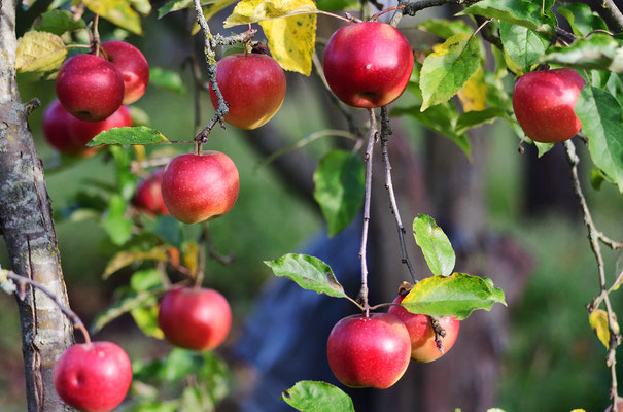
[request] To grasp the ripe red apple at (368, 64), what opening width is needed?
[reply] 2.8 inches
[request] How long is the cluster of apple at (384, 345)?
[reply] 4.2 inches
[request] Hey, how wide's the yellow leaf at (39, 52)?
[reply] 1.5 inches
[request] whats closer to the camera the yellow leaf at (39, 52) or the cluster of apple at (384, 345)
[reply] The cluster of apple
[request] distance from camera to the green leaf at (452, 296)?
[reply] 30.2 inches
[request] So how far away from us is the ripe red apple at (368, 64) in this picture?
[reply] 30.5 inches
